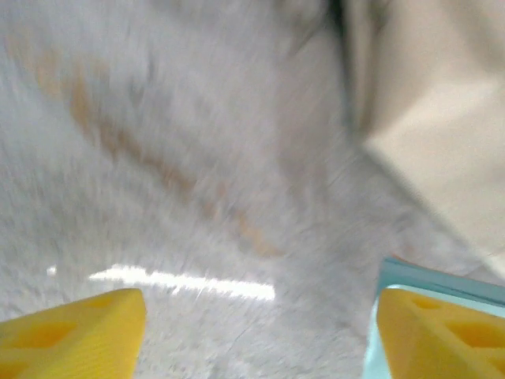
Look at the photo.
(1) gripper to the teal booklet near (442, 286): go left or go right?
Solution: right
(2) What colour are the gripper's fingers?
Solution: The gripper's fingers are yellow.
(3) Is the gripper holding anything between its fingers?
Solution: No, nothing is held between the gripper's fingers.
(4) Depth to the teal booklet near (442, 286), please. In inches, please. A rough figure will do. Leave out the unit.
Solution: 4
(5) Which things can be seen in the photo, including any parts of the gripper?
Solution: Two gripper fingers, a grey surface, a beige object and a teal-edged flat object
